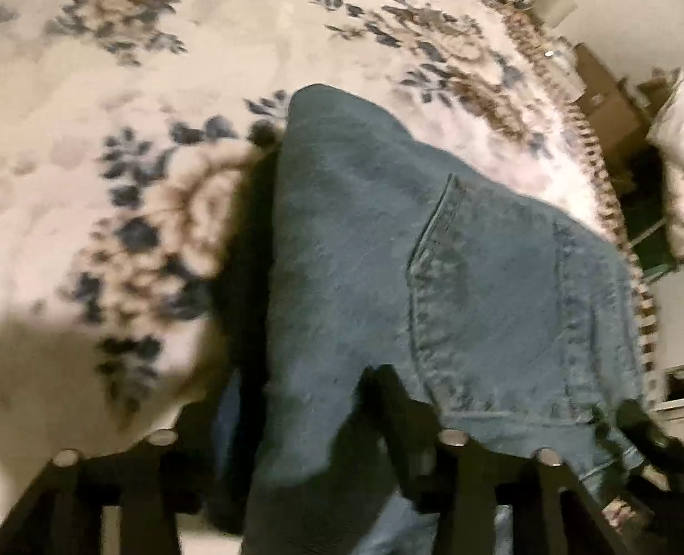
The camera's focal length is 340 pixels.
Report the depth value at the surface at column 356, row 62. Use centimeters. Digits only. 28.4
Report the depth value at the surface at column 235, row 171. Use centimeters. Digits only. 19.2
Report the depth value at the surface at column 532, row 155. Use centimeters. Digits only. 36.2
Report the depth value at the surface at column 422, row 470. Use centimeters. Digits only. 6.8
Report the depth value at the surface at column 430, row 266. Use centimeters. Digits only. 13.5
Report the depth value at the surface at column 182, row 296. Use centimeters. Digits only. 15.7
